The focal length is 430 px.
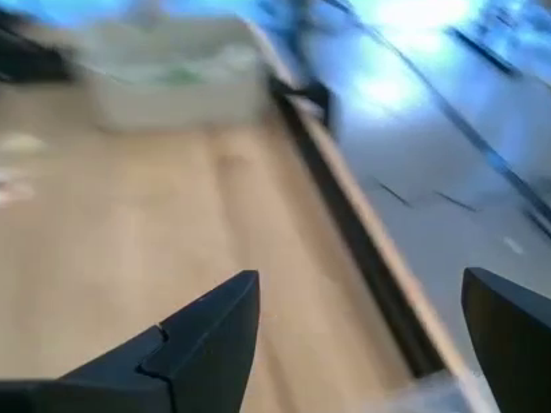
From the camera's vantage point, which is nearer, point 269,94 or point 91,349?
point 91,349

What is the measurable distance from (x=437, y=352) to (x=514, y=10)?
370.8 centimetres

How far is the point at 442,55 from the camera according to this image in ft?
9.42

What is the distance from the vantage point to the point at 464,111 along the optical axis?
7.579ft

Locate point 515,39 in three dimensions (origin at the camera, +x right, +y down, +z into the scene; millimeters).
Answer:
(1855, -1298, 3130)

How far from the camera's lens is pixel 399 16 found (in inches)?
129.68

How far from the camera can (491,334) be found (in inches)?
3.33

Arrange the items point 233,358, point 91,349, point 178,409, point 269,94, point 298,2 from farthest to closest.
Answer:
point 298,2
point 269,94
point 91,349
point 233,358
point 178,409

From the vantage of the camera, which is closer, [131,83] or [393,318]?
[393,318]

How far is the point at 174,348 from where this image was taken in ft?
0.22

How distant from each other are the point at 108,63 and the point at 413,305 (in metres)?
0.46

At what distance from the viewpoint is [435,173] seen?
1.89 meters

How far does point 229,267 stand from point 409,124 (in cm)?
201.4

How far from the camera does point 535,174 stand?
1904 mm

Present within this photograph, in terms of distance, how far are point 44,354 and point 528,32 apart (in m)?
3.87

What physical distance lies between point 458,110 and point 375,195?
0.97m

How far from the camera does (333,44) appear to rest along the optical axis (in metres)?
2.91

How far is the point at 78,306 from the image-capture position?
33.4 centimetres

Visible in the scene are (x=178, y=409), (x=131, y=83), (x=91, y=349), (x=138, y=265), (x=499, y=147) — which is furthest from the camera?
(x=499, y=147)

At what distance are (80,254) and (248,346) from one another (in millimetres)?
316

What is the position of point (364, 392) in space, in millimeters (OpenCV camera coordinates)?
(61, 127, 287)

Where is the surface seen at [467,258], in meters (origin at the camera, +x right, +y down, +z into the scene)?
(0.706, 0.192, 1.511)

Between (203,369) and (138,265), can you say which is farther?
(138,265)
